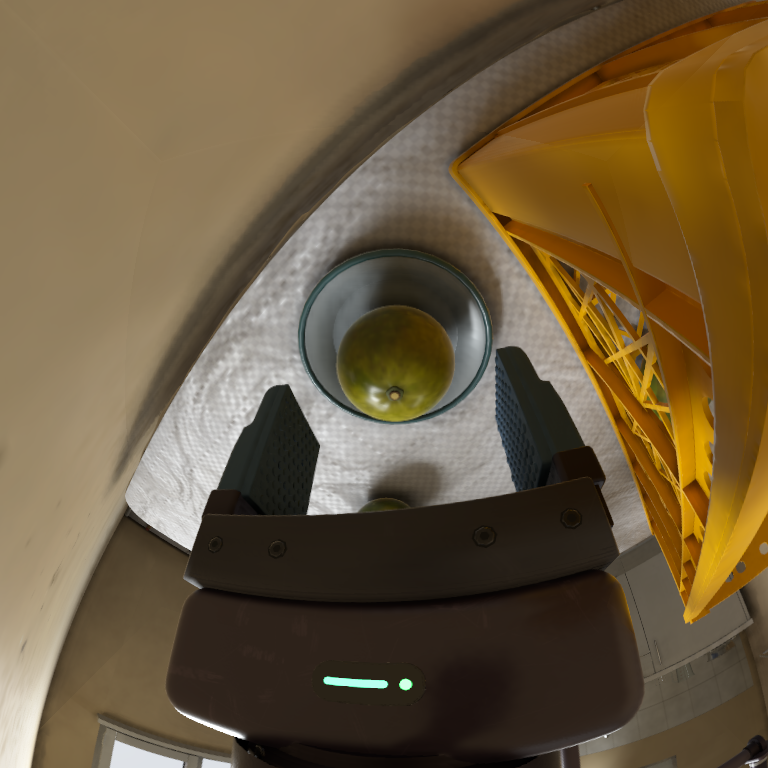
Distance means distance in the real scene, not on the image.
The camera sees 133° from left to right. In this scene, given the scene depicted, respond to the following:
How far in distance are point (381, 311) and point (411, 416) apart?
49mm

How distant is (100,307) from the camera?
66mm

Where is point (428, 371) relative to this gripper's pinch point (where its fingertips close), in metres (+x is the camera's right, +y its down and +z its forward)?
(0.013, -0.013, 0.004)

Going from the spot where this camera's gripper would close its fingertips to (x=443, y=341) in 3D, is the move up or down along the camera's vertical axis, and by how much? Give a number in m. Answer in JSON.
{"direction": "up", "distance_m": 0.026}

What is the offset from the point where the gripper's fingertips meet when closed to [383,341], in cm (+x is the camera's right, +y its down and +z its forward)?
(-0.6, -2.5, 0.1)

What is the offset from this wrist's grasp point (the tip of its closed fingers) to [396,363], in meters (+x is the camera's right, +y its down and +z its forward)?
(0.000, -0.016, 0.000)

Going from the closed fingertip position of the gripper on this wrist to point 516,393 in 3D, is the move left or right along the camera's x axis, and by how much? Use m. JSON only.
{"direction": "right", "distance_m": 0.034}

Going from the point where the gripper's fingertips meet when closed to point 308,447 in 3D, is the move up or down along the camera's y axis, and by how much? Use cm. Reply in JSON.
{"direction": "down", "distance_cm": 1.9}

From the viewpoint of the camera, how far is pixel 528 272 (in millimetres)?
151

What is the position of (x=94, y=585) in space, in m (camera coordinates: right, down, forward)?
(-1.602, 1.115, 1.068)

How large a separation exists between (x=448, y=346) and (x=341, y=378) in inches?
1.96

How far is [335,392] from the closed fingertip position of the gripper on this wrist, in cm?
6.7

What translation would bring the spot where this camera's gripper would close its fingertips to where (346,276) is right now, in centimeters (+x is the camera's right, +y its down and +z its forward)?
(-2.3, -5.9, 2.1)

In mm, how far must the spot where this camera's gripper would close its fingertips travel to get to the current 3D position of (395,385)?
8

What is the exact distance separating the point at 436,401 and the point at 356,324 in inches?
1.96

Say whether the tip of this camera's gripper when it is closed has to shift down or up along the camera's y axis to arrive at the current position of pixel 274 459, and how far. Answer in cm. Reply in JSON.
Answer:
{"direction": "down", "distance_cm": 1.7}

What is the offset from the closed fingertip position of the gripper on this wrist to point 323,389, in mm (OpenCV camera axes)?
(-40, -5, 55)

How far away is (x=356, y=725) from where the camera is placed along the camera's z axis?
32 millimetres

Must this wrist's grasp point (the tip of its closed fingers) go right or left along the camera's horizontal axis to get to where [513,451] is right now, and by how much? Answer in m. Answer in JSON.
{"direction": "right", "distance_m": 0.039}

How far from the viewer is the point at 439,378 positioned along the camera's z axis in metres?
0.139
